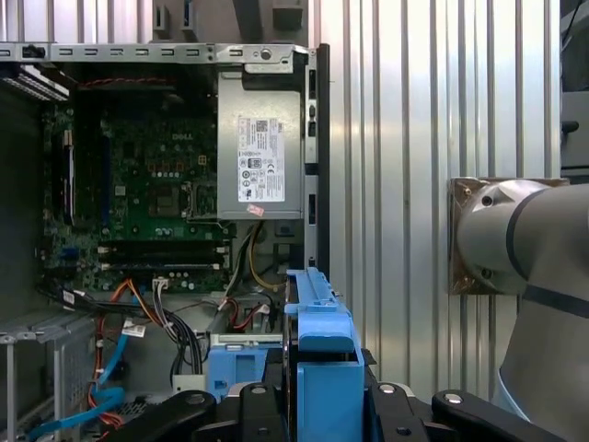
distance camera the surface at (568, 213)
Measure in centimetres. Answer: 34.3 cm.
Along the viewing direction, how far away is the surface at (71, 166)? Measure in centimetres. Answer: 40.1 cm.
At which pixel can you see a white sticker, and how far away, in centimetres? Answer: (259, 156), 33.5 cm
